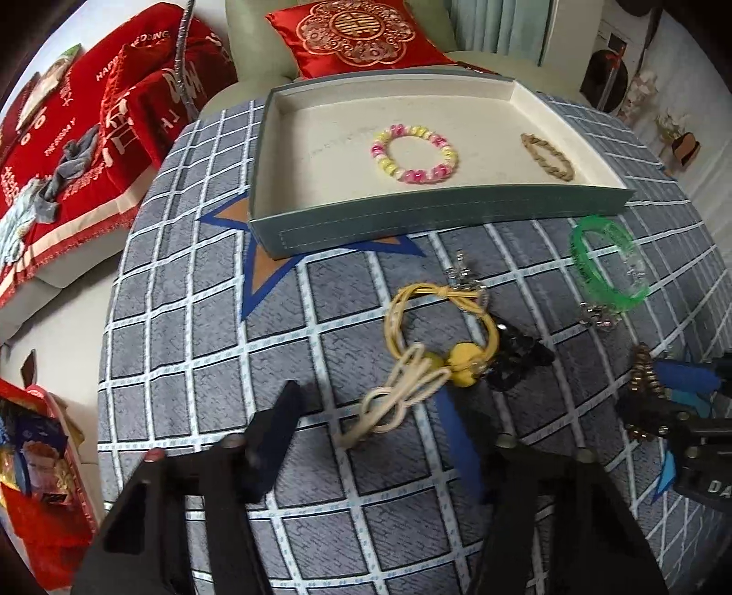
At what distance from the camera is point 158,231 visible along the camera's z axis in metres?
0.178

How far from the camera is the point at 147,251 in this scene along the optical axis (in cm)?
16.9

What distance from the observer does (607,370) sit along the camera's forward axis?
120mm

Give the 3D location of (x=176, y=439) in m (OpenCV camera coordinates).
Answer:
(-0.106, 0.070, 0.118)

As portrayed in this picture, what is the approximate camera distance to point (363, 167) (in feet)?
0.599

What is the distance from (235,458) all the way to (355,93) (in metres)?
0.322

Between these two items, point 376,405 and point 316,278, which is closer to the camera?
point 376,405

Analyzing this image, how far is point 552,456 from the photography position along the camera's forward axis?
63mm

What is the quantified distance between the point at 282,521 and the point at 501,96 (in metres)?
0.442

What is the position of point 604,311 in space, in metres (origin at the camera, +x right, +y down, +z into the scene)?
(0.149, -0.001, 0.134)

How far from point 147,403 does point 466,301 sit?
0.629 ft

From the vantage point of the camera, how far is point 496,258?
0.499ft

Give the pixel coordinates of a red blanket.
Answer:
[82, 119]

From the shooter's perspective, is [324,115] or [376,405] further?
[324,115]

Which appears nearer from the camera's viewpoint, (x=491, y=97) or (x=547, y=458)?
(x=547, y=458)

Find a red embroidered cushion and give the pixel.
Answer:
(361, 34)

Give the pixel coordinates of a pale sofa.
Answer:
(247, 27)

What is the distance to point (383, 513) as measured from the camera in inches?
4.03

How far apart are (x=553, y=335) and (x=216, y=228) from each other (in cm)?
22.6

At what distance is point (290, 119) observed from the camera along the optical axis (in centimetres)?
22.7
